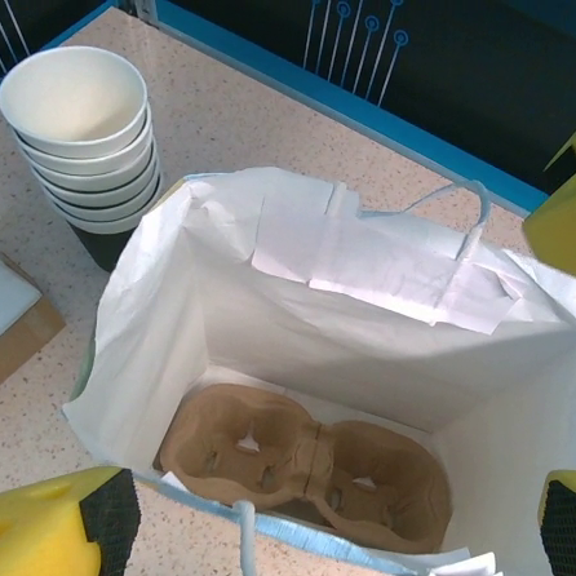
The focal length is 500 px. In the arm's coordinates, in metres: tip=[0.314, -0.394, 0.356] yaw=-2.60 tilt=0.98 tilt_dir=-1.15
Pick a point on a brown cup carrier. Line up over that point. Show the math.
Brown cup carrier: pixel (304, 459)
Spot straight below the gripper: (254, 558)
Gap right in the image: about 0.030 m
Gap up in the image: about 0.067 m
Image right, in the arm's axes = (cos(yaw), sin(yaw)) = (cos(-2.60), sin(-2.60)) = (-0.857, -0.516)
Image up, in the arm's axes = (-sin(yaw), cos(yaw)) = (0.516, -0.857)
Move = gap right * image right + gap up * image up = 0.030 * (-0.857, -0.516) + 0.067 * (0.516, -0.857) = (0.009, -0.073) m
New position = tip + move = (0.314, -0.394) + (0.009, -0.073) = (0.323, -0.467) m
Length of the move = sqrt(0.009^2 + (-0.073)^2) = 0.074 m
Lined up before the move (within 0.02 m)? 0.074 >= 0.02, so no
